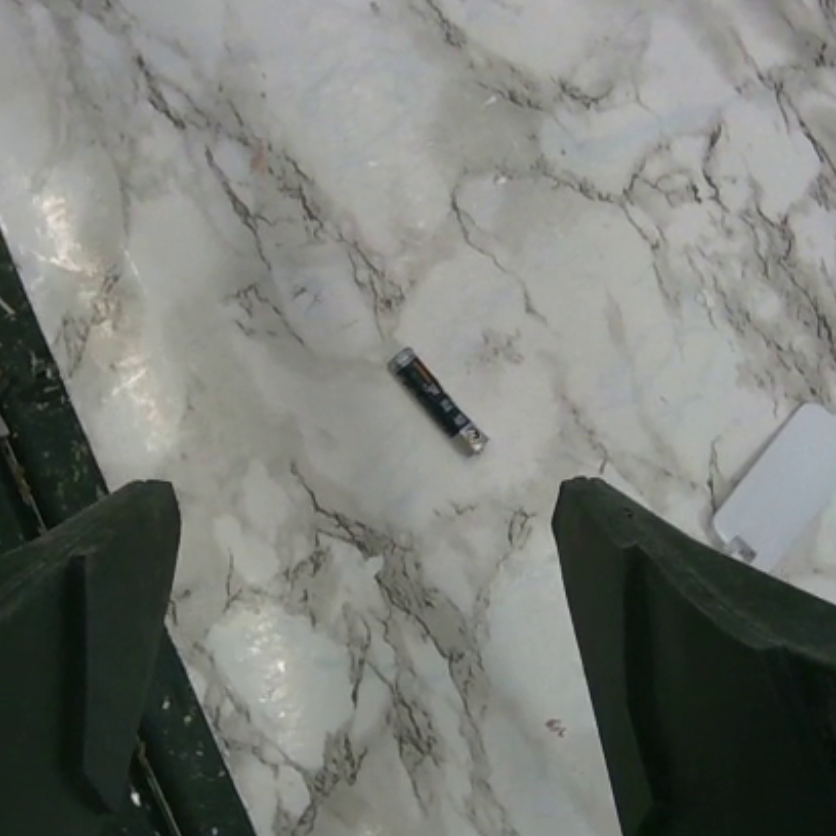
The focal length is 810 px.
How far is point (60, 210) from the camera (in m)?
0.275
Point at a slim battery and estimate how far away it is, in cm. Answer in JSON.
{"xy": [408, 369], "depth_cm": 27.1}
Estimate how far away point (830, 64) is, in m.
0.287
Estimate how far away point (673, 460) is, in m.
0.279
